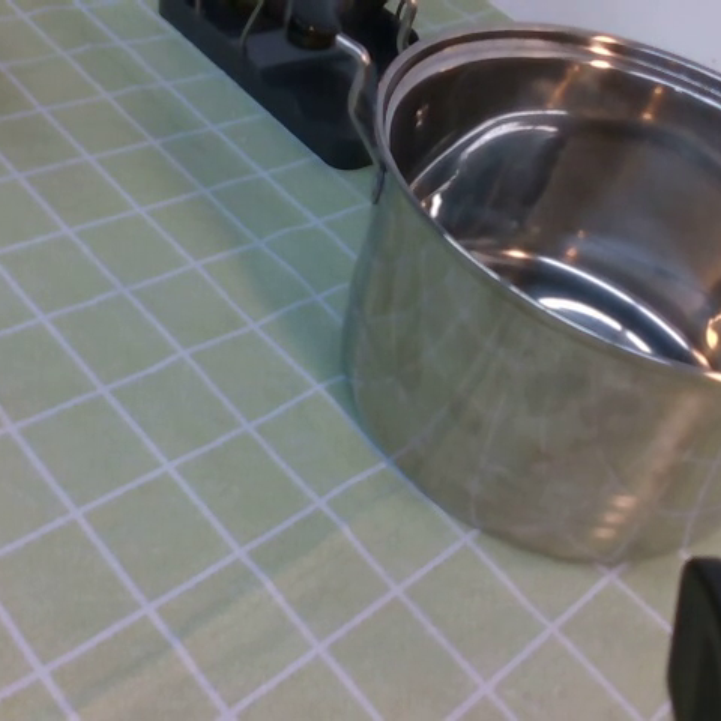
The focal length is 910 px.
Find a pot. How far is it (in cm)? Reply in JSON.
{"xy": [606, 322], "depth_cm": 49.6}
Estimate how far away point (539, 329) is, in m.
0.30
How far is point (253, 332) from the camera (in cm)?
42.9
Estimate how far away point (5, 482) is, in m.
0.35
